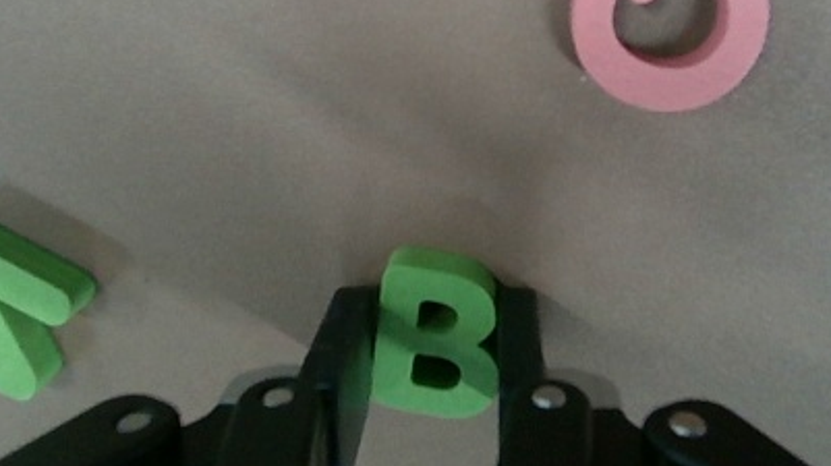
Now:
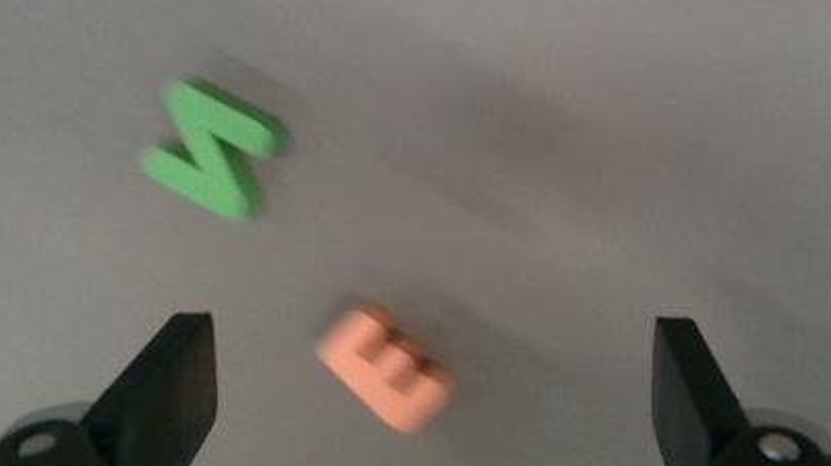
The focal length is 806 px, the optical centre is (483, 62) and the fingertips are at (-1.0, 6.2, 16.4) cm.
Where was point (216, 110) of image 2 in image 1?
[0, 271]
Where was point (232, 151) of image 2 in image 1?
[21, 318]
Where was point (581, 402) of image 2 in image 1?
out of view
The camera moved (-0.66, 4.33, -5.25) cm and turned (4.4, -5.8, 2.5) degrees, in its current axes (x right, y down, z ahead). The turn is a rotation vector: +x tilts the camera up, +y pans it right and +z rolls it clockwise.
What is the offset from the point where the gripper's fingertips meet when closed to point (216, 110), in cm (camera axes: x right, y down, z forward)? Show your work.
Same point in image 1: (0, 271)
Lens distortion: small
Corrected for the turn = (0, 271) rotated by (-4.4, 5.8, -2.5) degrees = (106, 344)
Parallax in y = 344 - 110 = 234 px
Pixels from centre = 344 - 62 = 282 px
Depth = (focal length * move down - pixels from centre * move ahead) / parallax = (806 * 4.33 - 282 * (-5.25)) / 234 = (3489.98 - (-1480.5)) / 234 = 4970.48 / 234 = 21.2 cm
Right of the camera = (x - centre x) * depth / focal length = (216 - 483) * 21.2 / 806 = -7.0 cm
Down from the camera = (y - centre y) * depth / focal length = (110 - 62) * 21.2 / 806 = 1.3 cm
Offset = (right, down, depth) - fingertips = (-7.0, 1.3, 21.2) - (-1.0, 6.2, 16.4) = (-6.0, -4.9, 4.8) cm
Between the fingers? no
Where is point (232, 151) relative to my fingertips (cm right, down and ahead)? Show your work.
Same point in image 1: (21, 318)
Lens distortion: small
Corrected for the turn = (21, 318) rotated by (-4.4, 5.8, -2.5) degrees = (125, 391)
Parallax in y = 391 - 151 = 240 px
Pixels from centre = 391 - 62 = 329 px
Depth = (focal length * move down - pixels from centre * move ahead) / parallax = (806 * 4.33 - 329 * (-5.25)) / 240 = (3489.98 - (-1727.25)) / 240 = 5217.23 / 240 = 21.7 cm
Right of the camera = (x - centre x) * depth / focal length = (232 - 483) * 21.7 / 806 = -6.8 cm
Down from the camera = (y - centre y) * depth / focal length = (151 - 62) * 21.7 / 806 = 2.4 cm
Offset = (right, down, depth) - fingertips = (-6.8, 2.4, 21.7) - (-1.0, 6.2, 16.4) = (-5.8, -3.8, 5.3) cm
Between the fingers? no
